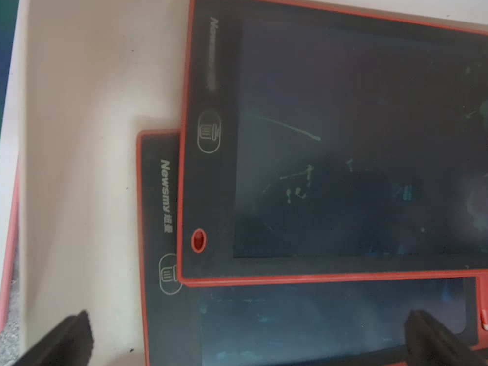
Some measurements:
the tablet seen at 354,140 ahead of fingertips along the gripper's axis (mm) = 113
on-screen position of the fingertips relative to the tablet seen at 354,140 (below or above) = below
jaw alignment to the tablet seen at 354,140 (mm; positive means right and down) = 63, 0
